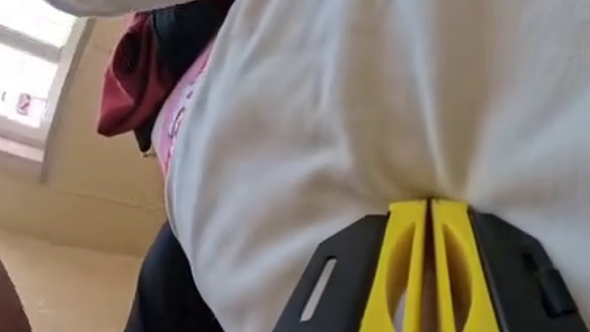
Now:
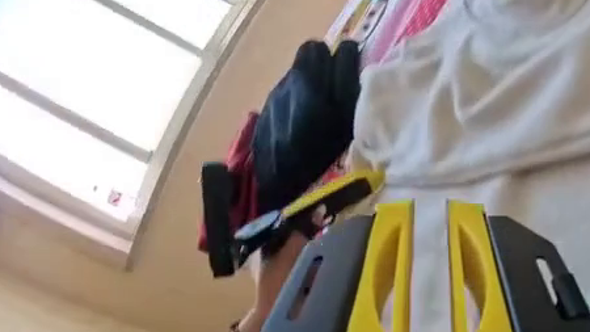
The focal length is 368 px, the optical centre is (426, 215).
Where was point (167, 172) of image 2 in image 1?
[76, 65]
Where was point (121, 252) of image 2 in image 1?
[34, 162]
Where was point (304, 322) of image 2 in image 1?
on the gripper
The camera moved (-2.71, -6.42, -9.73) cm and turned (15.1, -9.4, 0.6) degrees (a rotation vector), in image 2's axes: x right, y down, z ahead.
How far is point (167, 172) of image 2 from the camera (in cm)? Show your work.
In image 1: (76, 65)
Lens distortion: too large to triangulate
Depth ≈ 132.2 cm
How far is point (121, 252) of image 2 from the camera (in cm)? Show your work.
In image 1: (34, 162)
Lens distortion: too large to triangulate
Depth ≈ 124.9 cm
